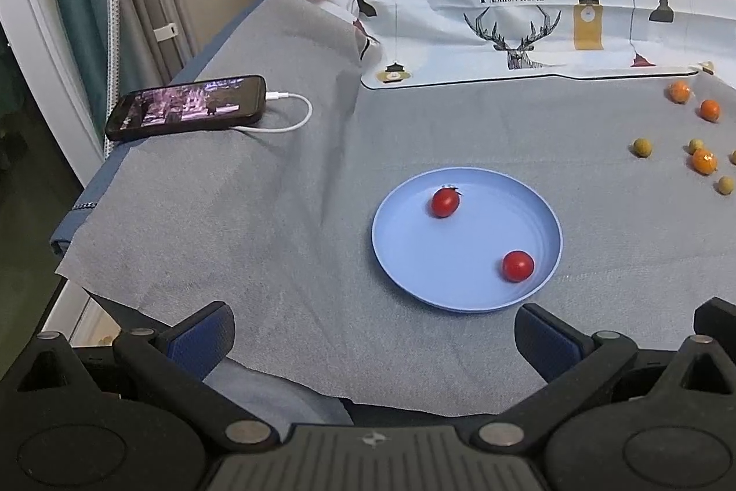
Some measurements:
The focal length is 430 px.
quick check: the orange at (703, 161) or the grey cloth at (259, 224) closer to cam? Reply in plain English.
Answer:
Closer: the grey cloth
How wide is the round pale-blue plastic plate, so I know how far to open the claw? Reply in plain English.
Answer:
The round pale-blue plastic plate: about 20 cm.
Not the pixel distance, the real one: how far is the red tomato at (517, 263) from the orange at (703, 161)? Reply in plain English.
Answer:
That's roughly 36 cm.
